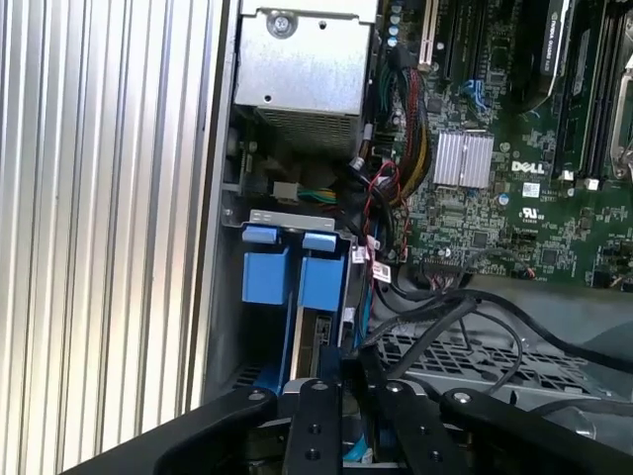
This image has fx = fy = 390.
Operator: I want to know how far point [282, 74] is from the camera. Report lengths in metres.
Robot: 0.189 m
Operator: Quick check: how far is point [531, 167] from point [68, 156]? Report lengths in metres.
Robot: 0.413 m
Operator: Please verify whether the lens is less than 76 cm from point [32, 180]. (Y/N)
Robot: Y
